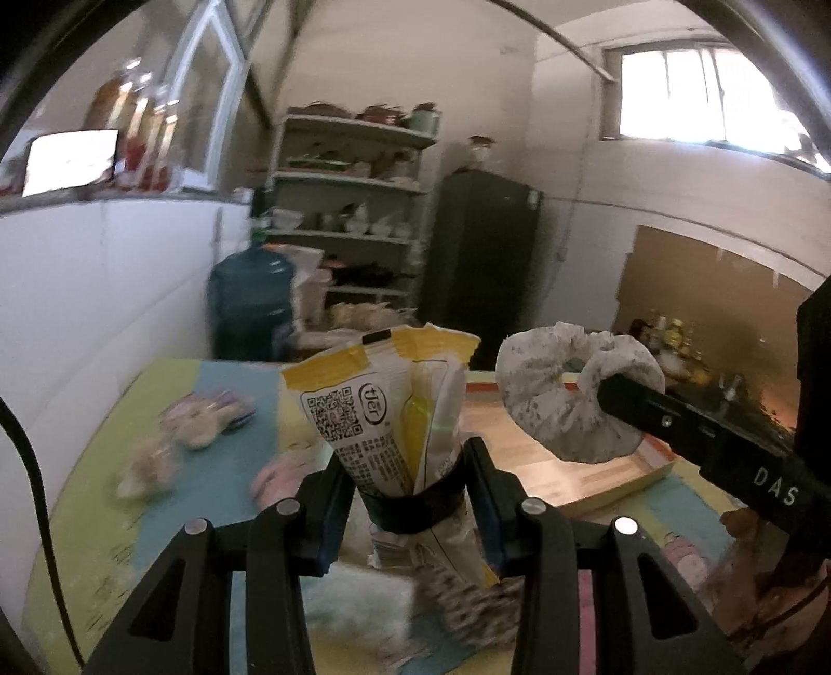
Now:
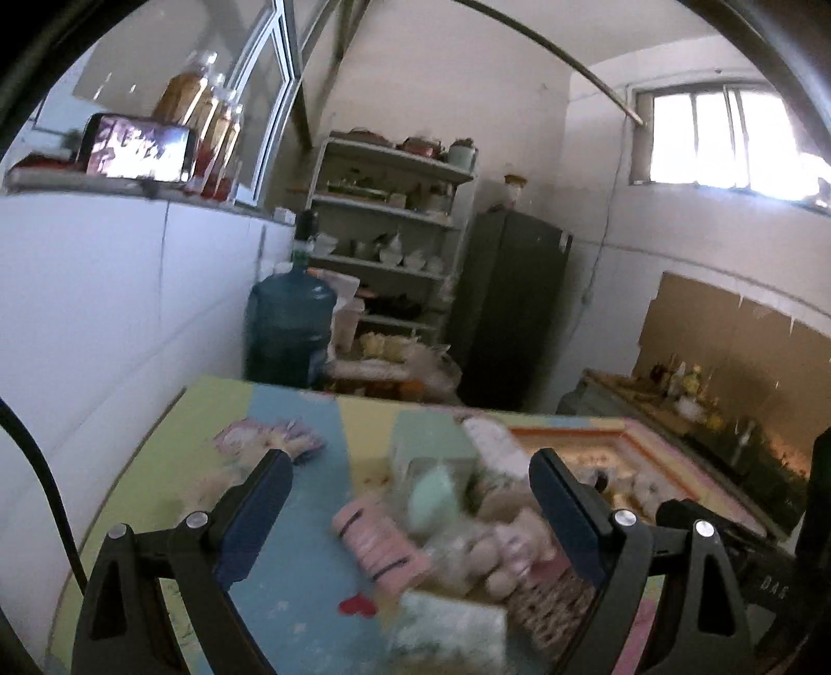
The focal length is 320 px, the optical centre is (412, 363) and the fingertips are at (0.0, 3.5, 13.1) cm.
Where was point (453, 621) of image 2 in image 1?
[348, 591]
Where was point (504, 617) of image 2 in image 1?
[412, 590]
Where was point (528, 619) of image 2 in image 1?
[443, 594]
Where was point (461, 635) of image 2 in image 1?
[355, 606]
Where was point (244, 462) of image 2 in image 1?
[179, 435]
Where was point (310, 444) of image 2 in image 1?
[240, 412]
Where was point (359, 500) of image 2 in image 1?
[281, 463]
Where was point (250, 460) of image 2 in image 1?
[182, 432]
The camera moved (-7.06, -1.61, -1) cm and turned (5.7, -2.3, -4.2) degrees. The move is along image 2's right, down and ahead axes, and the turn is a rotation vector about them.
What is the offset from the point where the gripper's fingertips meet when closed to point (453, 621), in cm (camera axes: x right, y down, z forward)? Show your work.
Same point in image 1: (348, 591)
Lens distortion: too large to triangulate
Depth ~ 15.6 cm
Right of the camera ~ 2.6 cm
Down from the camera ~ 16.8 cm
From the fingertips = (right, down, depth) - fingertips = (2.6, 16.8, 15.6) - (0.0, 3.5, 13.1) = (2.6, 13.3, 2.5) cm
Would the fingertips close on that exact spot? no
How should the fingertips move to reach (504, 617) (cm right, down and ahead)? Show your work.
Same point in image 1: (412, 590)
Lens distortion: too large to triangulate
Depth ~ 16.5 cm
Right of the camera ~ 6.5 cm
Down from the camera ~ 18.0 cm
From the fingertips = (right, down, depth) - fingertips = (6.5, 18.0, 16.5) - (0.0, 3.5, 13.1) = (6.5, 14.5, 3.4) cm
Would the fingertips close on that exact spot? no
